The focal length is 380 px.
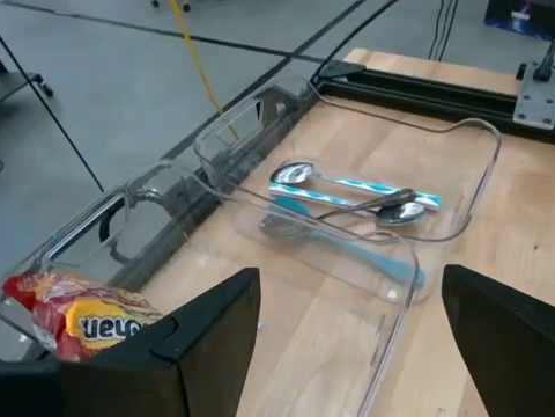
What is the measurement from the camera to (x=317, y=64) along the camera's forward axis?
252.7 centimetres

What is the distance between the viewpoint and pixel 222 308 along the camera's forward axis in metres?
0.08

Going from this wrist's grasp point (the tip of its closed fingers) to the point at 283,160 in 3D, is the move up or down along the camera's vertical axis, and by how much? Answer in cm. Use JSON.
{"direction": "up", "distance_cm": 8.3}

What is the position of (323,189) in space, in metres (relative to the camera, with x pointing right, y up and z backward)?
(0.055, 0.022, -0.438)

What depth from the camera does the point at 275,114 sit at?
0.55 metres

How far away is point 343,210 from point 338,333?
138 mm

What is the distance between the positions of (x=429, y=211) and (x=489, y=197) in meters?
0.08

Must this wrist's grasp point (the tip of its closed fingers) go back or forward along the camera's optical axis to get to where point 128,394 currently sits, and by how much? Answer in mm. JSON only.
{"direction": "back", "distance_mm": 59}

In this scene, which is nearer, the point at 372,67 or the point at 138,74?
the point at 372,67

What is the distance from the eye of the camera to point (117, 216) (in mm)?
336

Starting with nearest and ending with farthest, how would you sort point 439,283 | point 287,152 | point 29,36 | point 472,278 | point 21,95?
point 472,278
point 439,283
point 287,152
point 21,95
point 29,36

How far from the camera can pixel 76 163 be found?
2032 millimetres

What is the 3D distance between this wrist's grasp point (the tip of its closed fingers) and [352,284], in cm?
25.7

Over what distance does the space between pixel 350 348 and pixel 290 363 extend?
0.171ft

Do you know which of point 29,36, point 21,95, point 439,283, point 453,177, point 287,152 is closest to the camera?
point 439,283

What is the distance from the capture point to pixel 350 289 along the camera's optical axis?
0.35 meters

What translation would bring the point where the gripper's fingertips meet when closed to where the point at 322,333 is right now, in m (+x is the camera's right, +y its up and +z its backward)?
(0.019, -0.089, -0.217)

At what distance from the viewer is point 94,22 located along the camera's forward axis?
3.52 m

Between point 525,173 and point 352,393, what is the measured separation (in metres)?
0.34

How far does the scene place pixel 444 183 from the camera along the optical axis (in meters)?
0.43

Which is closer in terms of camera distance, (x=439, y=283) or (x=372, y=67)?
(x=439, y=283)

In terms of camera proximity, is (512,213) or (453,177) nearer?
(512,213)

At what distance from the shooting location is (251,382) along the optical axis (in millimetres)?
304

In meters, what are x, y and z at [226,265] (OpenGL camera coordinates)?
(-0.051, -0.059, -0.390)

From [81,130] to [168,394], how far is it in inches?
98.88

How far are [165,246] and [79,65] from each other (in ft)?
9.97

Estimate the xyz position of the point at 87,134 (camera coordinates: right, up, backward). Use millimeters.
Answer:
(-1069, 415, -2228)
